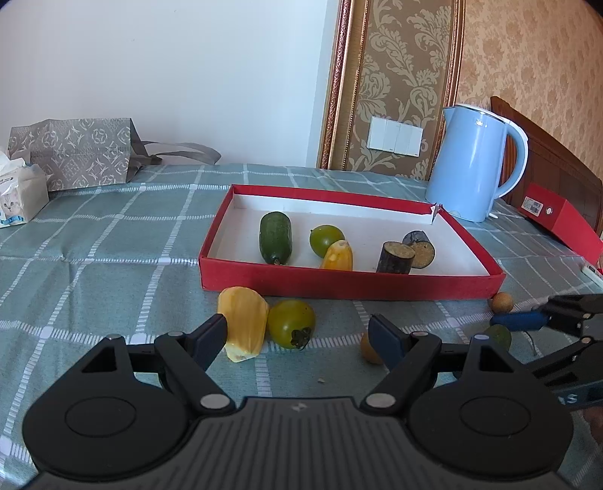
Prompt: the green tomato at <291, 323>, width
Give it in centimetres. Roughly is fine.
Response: Probably around 3 cm.

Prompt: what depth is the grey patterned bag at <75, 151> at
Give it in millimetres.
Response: The camera is 358 mm from the grey patterned bag at <75, 151>.

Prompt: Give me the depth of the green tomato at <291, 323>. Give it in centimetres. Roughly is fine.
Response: The camera is 18 cm from the green tomato at <291, 323>.

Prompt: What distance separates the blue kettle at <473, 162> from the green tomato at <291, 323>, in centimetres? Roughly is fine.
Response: The distance is about 51 cm.

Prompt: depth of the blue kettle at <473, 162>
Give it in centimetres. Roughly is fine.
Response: Close to 46 cm.

